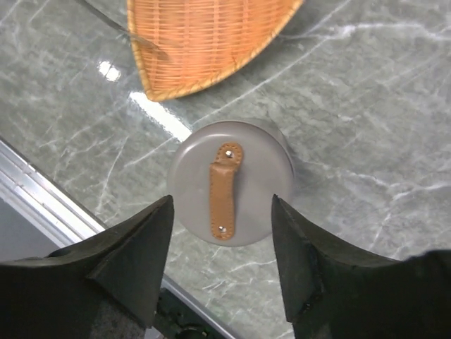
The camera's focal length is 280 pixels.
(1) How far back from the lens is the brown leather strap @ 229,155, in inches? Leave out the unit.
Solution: 8.3
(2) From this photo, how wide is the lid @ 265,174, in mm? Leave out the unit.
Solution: 101
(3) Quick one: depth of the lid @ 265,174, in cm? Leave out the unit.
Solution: 21.2
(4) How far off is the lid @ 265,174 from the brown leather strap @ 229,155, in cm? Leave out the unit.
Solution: 3.1
